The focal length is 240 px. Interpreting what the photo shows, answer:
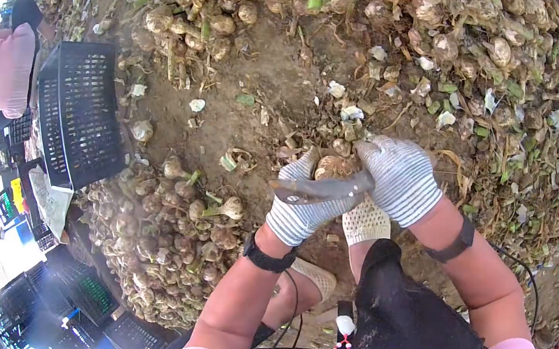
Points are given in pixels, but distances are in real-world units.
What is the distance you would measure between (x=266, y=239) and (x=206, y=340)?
176mm

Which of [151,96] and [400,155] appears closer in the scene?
[400,155]

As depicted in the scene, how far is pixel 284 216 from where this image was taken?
10.65 inches

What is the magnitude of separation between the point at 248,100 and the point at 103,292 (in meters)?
1.390

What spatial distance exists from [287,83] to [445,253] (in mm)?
392

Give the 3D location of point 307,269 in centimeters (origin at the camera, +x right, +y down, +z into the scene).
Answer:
(5.9, 22.1, 51.3)

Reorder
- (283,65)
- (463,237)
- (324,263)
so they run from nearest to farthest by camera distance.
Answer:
(463,237), (283,65), (324,263)

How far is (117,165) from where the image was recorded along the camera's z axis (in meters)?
0.644

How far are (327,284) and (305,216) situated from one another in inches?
13.23

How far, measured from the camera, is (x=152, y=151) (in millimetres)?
616

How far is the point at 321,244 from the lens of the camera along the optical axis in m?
0.529

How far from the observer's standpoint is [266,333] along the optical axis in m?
0.433

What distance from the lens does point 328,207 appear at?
0.789 ft

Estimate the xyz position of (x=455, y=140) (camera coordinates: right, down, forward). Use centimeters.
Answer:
(33.6, -6.1, 36.0)

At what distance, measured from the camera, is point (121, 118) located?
1.983 ft

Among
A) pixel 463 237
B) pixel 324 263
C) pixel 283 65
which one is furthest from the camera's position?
pixel 324 263

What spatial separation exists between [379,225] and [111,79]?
85.9 cm

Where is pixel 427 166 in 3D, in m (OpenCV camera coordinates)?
(0.168, -0.007, 0.233)

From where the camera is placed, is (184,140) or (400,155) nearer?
(400,155)

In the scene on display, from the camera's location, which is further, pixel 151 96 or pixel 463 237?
pixel 151 96

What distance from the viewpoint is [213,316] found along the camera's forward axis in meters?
0.277

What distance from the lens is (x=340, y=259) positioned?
52.1 centimetres

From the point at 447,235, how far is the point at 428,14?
0.921ft
